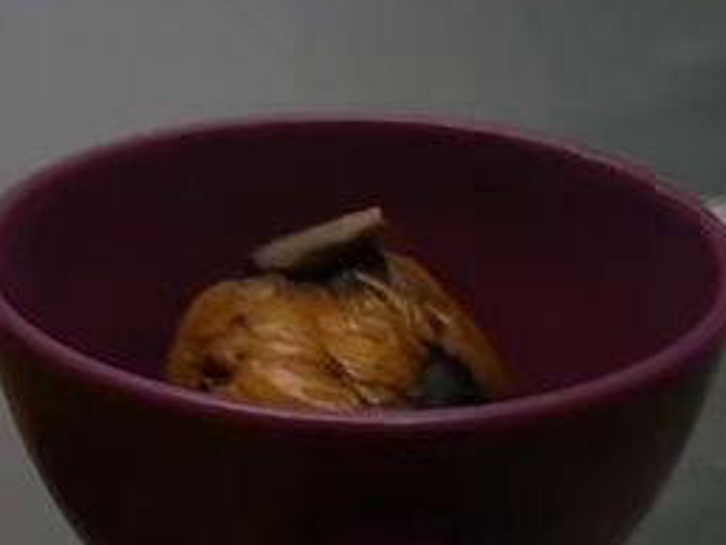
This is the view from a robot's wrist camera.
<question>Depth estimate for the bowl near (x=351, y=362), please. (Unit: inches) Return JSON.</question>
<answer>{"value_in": 5.8}</answer>
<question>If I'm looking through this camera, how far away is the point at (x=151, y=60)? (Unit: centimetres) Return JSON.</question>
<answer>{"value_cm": 37.6}</answer>
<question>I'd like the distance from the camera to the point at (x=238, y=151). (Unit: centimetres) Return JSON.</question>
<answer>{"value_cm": 19.1}</answer>
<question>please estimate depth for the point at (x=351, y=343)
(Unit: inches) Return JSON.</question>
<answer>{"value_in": 5.9}</answer>
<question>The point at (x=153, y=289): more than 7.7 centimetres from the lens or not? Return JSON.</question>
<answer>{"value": true}</answer>
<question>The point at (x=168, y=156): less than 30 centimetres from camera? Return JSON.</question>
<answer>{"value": true}</answer>
